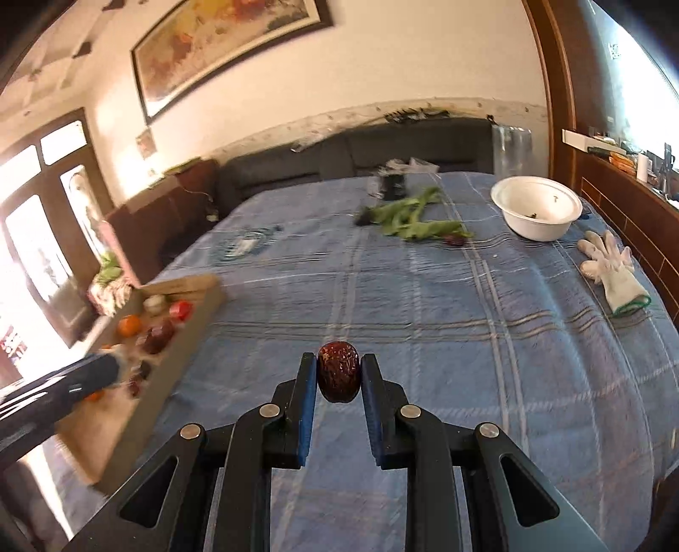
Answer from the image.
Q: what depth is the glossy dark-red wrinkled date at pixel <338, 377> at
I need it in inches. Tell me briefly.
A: About 4.4 inches.
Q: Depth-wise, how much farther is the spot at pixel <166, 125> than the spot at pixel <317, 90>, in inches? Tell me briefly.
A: Just about 14.1 inches.
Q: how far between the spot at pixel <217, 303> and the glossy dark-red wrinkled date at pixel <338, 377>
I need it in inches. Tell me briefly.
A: Straight line: 10.3 inches.
